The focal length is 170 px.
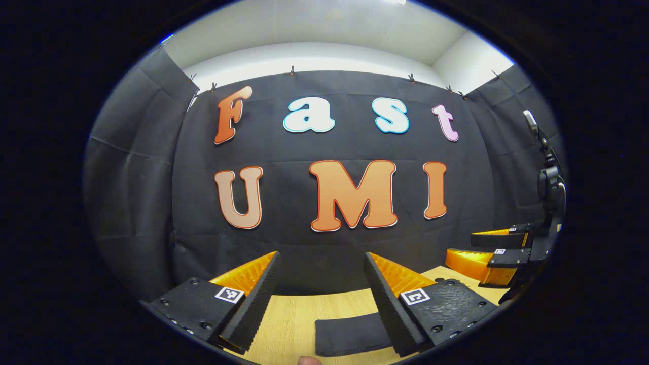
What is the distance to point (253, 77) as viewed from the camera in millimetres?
491

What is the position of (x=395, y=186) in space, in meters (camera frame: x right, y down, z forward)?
(0.228, 0.005, 0.479)

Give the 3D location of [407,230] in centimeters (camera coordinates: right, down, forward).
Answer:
(28.8, 17.7, 48.4)

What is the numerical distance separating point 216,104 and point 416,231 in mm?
968

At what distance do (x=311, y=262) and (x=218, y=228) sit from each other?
1.232ft

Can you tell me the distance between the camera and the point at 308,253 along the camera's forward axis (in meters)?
0.50

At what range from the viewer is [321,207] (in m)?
0.49

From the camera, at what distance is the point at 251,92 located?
0.50m

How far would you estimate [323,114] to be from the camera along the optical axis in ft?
1.59

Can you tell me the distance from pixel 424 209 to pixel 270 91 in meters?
0.74

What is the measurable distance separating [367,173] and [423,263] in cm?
48.4

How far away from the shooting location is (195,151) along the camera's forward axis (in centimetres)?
49.7

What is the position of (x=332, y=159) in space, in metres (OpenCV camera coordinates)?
(0.028, -0.089, 0.491)

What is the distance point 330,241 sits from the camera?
49.7 centimetres

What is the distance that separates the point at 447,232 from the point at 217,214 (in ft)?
2.93

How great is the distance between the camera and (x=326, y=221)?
0.49 meters

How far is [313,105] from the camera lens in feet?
1.60

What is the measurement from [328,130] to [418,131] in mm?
319
